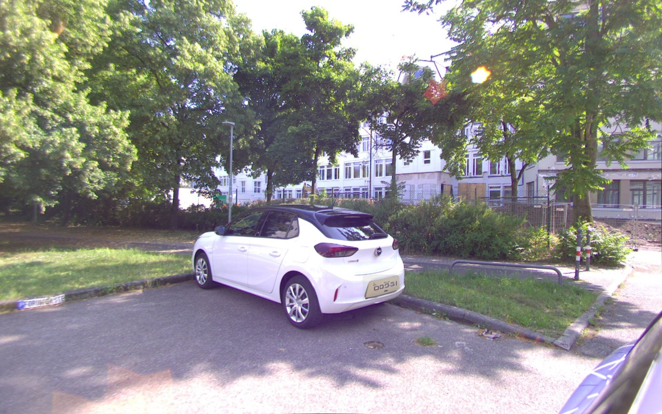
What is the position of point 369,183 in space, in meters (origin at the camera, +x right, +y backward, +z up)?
(6.89, -54.88, 3.01)

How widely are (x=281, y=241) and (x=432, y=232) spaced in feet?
25.4

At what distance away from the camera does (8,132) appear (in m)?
8.33

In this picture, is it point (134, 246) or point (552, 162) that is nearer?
point (134, 246)

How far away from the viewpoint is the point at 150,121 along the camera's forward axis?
521 inches

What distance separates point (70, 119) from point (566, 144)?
13289 mm

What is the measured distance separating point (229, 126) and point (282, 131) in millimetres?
2384

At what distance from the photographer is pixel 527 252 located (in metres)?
10.4

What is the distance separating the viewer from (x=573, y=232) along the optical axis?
9.67 meters

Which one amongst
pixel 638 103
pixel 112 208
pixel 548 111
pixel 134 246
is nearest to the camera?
pixel 638 103

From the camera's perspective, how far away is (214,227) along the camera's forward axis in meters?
5.41

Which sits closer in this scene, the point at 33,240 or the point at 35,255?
the point at 35,255

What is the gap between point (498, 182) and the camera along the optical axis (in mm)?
41152

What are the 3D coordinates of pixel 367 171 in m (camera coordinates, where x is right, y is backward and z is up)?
(6.61, -55.16, 4.85)

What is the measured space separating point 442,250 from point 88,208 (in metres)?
20.9

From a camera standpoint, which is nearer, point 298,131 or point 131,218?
point 298,131

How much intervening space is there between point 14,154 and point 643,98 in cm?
1486

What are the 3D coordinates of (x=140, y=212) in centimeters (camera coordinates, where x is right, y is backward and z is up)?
(-1027, -1889, -51)

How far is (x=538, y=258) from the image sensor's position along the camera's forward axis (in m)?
9.91

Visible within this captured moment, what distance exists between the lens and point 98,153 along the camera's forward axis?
9822 millimetres

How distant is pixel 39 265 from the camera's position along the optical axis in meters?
7.72

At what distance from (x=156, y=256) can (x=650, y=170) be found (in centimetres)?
4006

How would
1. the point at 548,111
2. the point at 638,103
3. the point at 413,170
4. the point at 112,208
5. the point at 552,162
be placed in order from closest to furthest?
the point at 638,103
the point at 548,111
the point at 112,208
the point at 552,162
the point at 413,170
